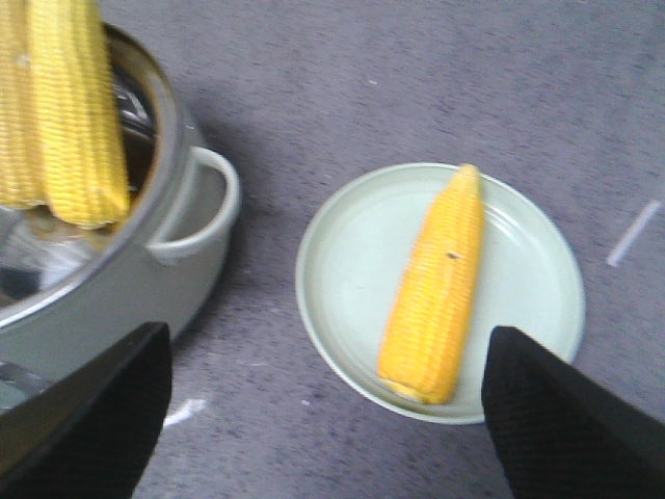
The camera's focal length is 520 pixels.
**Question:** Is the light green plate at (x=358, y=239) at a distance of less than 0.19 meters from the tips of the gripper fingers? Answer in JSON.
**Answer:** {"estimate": false}

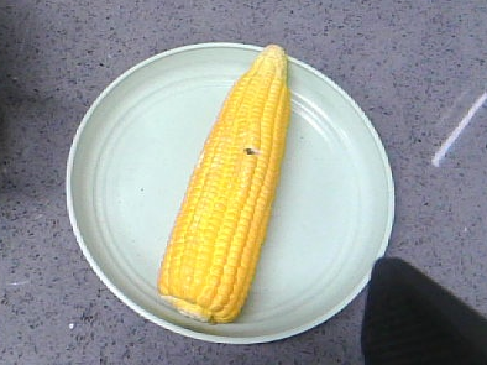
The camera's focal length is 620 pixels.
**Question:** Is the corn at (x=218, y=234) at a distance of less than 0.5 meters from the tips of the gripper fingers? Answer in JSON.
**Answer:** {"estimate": true}

